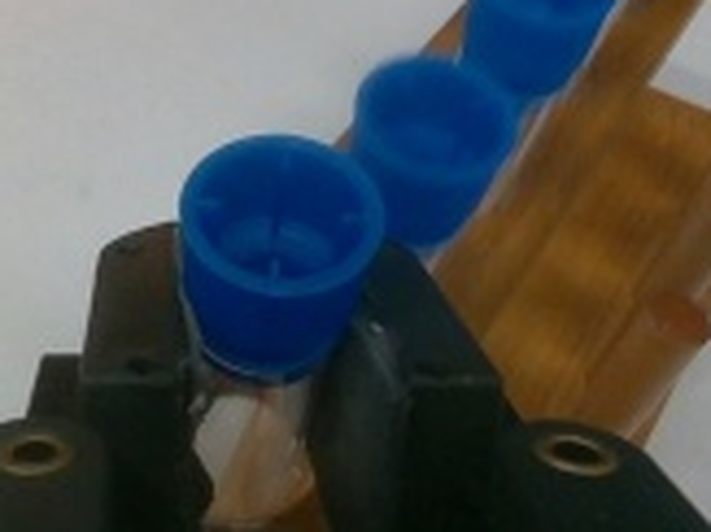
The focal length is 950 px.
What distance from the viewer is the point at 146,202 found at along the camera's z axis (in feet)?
0.83

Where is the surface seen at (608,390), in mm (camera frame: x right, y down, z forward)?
(40, 20, 168)

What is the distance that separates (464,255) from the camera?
5.49 inches

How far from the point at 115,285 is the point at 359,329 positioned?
0.02 m

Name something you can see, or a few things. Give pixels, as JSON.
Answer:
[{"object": "wooden rack", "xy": [630, 146]}]

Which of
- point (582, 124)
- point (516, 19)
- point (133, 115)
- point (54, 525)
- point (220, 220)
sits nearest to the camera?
point (54, 525)

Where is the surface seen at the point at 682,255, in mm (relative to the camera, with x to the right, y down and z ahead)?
(56, -2, 181)

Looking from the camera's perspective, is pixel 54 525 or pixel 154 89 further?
pixel 154 89

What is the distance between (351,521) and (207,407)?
1.6 cm

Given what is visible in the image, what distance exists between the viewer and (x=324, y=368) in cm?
8.8

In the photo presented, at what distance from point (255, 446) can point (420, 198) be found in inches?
1.11

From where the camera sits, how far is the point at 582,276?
0.24m

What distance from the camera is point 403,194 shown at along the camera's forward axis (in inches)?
3.21

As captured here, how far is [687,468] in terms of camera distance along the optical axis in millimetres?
228

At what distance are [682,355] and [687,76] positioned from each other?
18.6cm

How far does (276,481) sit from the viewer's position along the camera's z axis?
0.307 ft

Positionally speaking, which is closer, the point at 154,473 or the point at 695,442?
the point at 154,473

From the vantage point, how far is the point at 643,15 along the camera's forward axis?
7.27 inches
